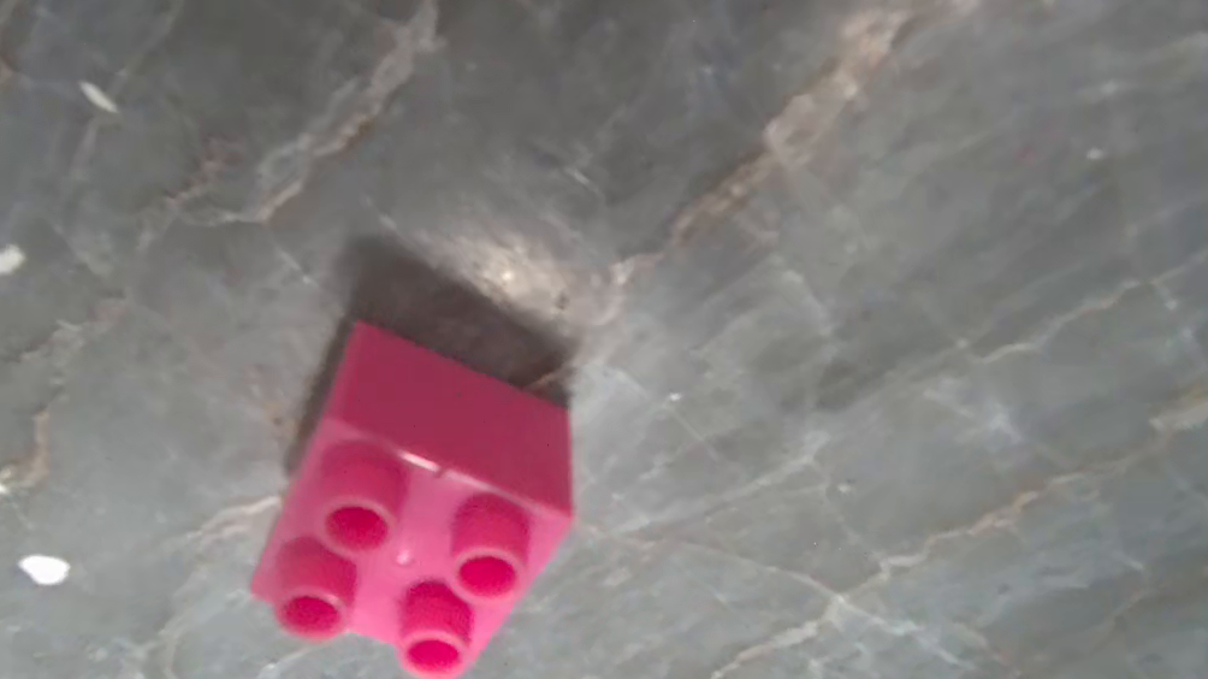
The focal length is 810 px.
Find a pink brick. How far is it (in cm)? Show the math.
Location: (424, 523)
Endpoints: (376, 640), (481, 374)
Span in pixels = √((481 − 376)² + (640 − 374)²) = 286 px
Actual span ≈ 3.6 cm
Depth = focal length × actual span ÷ span in pixels = 810 × 3.6 ÷ 286 = 10.2 cm
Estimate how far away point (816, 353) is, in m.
0.11
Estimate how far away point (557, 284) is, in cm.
10.3
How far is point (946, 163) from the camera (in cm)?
9.3
